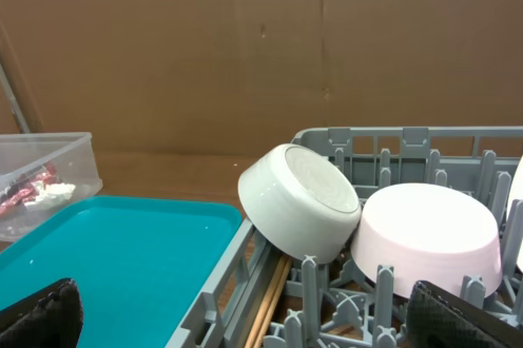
### Estimate the sideways and vertical offset of the wooden stick at <265, 304> from the gripper's line of sight. Answer in centimeters.
right by 1.8 cm and down by 15.1 cm

### What's the image-vertical offset of the grey dish rack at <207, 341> from the gripper's line in the wrist camera? Answer in centimeters.
down by 11.0 cm

### In the direction the gripper is pointing, how far off is the wooden stick at <265, 304>? Answer in centimeters.
roughly 14.6 cm

### In this image, how far are the gripper's fingertips from the bowl at <298, 196>? Answer in centimeters.
roughly 17.8 cm

### How far do I need to slide sideways to line up with the grey dish rack? Answer in centimeters.
left by 2.2 cm

